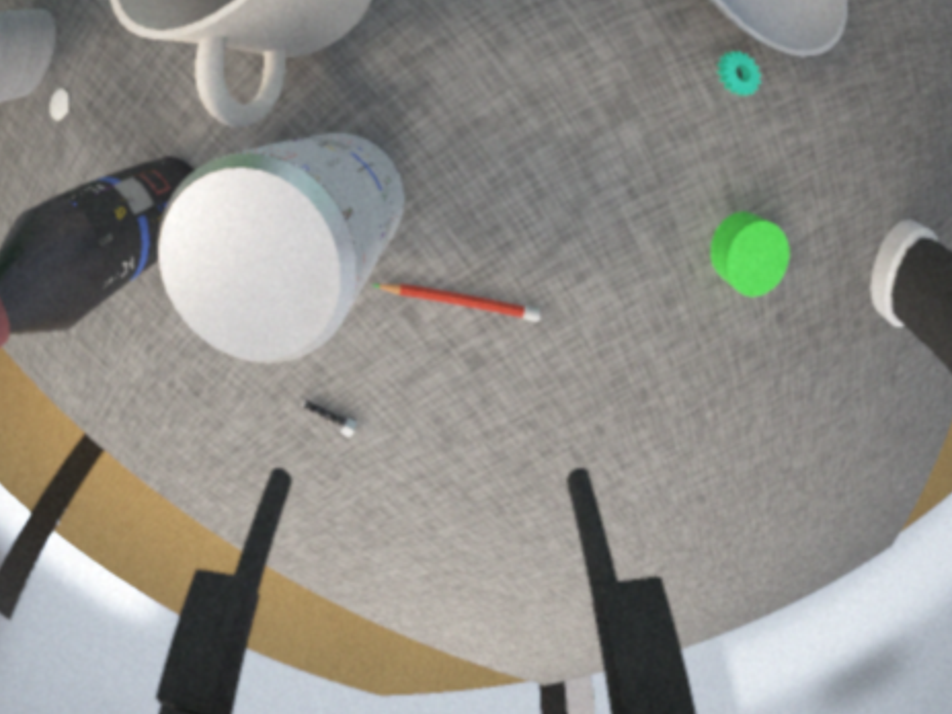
<question>how far forward along the gripper's axis is the can at x=278, y=243 relative to the finger tips</question>
<answer>Approximately 2.8 cm.</answer>
<question>What distance along the pointing axis separates the jaws from point x=557, y=542?</question>
<answer>13.8 cm.</answer>
<question>How far do I shift left or right to line up with the gear?</question>
<answer>It comes to 15.1 cm to the right.</answer>
<question>Before grasping point x=557, y=542, does the gripper need to go left? (Y/N)</question>
<answer>N.</answer>
<question>Gripper aimed at the bolt, within 5.1 cm? (Y/N)</question>
<answer>N.</answer>
<question>Gripper needs to go left or right to reach the can at x=278, y=243?</question>
<answer>Confirmed: left.</answer>
<question>would 20 cm of forward travel leave the gripper short of the pencil
(Y/N)</question>
<answer>N.</answer>
